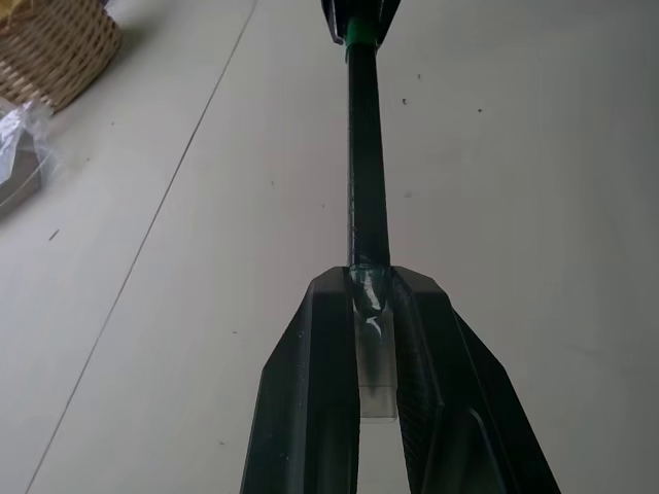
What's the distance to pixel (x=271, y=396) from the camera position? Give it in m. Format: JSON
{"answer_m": 0.06}
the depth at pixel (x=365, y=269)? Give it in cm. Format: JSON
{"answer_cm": 10}
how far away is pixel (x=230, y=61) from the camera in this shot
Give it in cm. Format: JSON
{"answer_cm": 36}
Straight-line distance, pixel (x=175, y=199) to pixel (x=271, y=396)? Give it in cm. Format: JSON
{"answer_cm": 25}
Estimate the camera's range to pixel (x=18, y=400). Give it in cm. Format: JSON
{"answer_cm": 24}
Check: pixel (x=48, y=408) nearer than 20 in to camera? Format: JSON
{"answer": true}
